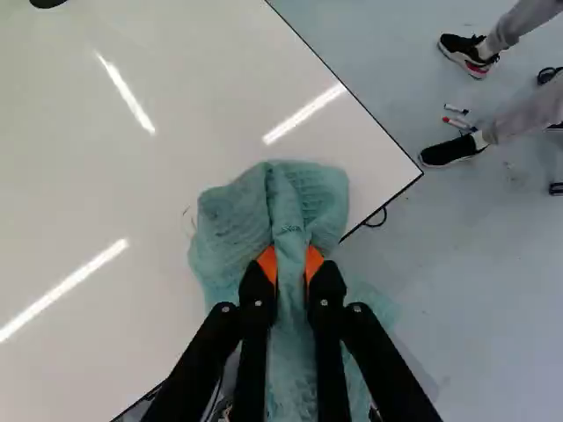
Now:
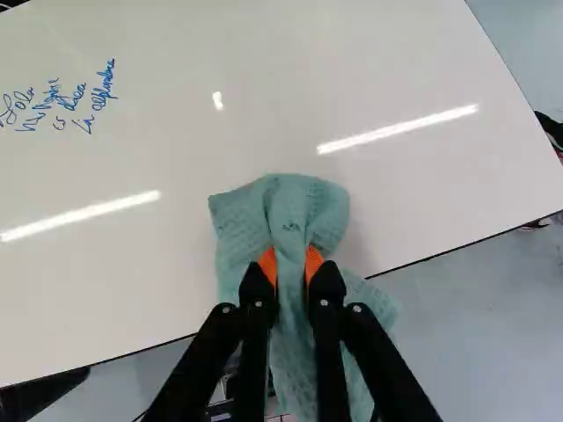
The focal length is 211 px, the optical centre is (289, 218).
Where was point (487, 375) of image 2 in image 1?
[474, 310]
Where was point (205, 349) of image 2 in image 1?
on the gripper
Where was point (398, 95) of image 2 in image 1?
[174, 123]
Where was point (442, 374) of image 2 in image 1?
[431, 326]
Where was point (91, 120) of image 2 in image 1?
out of view
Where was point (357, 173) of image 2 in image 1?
[148, 239]
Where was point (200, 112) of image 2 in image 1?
out of view
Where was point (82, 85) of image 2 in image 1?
out of view
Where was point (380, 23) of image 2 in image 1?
[135, 39]
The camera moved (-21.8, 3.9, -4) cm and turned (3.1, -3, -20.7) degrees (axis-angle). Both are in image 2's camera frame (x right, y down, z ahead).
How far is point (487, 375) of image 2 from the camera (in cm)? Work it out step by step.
Match in image 1: (474, 310)
Lens distortion: too large to triangulate
Depth by eye ~ 92.0 cm
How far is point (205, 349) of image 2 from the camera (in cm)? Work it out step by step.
Match in image 1: it moves with the camera, so can't triangulate
Depth by eye ~ 10.1 cm
